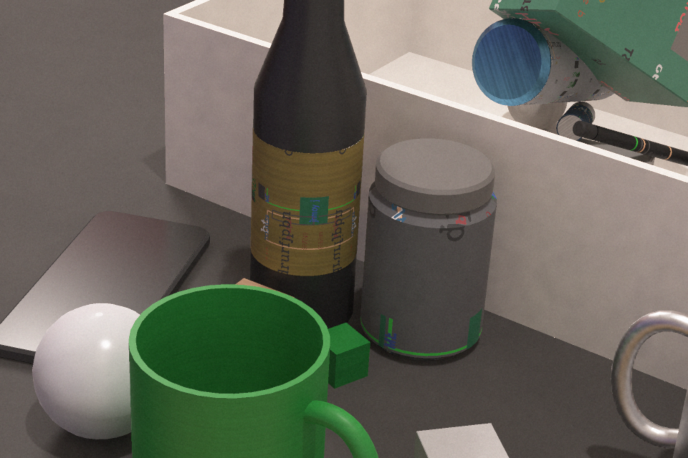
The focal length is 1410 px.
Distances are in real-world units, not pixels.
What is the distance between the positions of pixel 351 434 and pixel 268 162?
0.21 m

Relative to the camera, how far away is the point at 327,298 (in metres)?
0.78

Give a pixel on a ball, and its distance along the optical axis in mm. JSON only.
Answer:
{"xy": [87, 371], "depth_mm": 664}

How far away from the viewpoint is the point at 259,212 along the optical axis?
2.515 feet

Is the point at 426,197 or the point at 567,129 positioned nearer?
the point at 426,197

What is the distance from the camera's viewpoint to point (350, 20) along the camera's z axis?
105.6cm

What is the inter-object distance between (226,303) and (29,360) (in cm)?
16.2

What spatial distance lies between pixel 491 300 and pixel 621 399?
15.3 cm

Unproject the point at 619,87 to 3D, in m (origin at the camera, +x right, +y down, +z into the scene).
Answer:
(0.176, -0.091, 0.903)

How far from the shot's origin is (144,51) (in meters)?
1.13

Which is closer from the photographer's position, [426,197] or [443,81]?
[426,197]

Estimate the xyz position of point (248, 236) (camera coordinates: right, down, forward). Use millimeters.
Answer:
(-60, 5, 884)

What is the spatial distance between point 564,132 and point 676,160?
0.07 metres

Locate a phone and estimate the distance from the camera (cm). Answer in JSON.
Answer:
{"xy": [104, 274], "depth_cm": 82.2}

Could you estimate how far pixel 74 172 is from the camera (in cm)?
94.7

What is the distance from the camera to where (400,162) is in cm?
74.6

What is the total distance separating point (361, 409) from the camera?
0.73m

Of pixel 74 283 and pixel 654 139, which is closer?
pixel 74 283

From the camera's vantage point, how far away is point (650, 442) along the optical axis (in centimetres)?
68.5
